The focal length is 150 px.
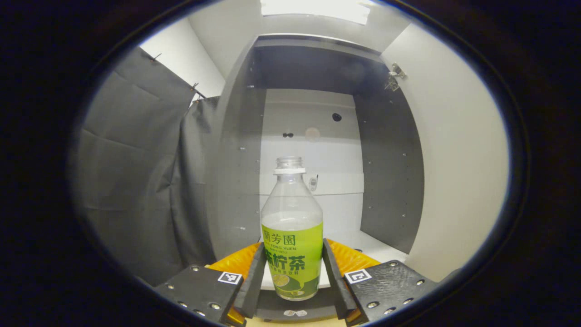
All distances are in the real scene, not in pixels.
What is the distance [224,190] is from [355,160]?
0.472m

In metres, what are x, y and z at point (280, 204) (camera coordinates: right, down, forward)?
(-0.007, 0.035, 0.112)

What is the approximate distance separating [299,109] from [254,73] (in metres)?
0.269

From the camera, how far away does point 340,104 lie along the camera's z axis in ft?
1.786

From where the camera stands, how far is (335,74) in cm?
39.8

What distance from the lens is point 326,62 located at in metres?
0.329

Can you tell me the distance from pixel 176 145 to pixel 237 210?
39.57 inches

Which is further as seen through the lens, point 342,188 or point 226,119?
point 342,188

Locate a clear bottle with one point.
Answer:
[292, 227]

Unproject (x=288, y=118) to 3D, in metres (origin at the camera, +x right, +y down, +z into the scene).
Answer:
(-0.007, -0.202, 0.524)

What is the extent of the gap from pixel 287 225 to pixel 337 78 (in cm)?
55.1

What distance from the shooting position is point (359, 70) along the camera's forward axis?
34.1cm

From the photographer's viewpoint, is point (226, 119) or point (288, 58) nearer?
point (226, 119)

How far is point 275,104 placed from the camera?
1.742ft

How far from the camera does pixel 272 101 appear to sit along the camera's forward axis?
533 millimetres

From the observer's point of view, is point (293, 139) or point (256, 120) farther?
point (293, 139)

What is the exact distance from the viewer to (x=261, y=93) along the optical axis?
1.394 ft

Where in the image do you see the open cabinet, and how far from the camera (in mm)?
(312, 150), 508 mm

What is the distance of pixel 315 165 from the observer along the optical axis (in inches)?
19.61
